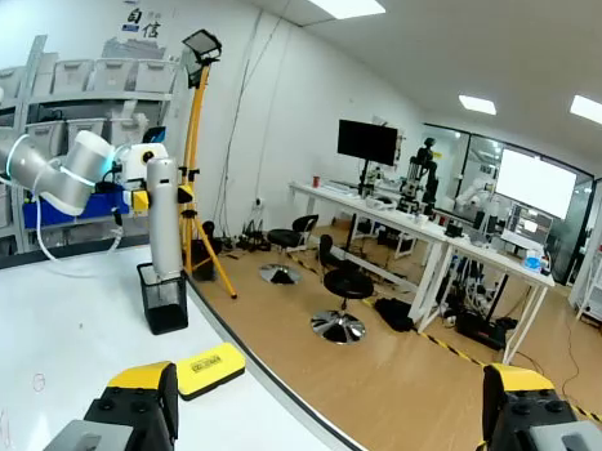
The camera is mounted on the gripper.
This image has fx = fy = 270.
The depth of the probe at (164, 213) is 37.2 cm.
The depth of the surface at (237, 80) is 242.8 cm.
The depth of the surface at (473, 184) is 241.2 cm.
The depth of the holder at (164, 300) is 38.9 cm.
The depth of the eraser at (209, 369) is 31.3 cm.
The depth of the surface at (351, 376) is 129.8 cm.
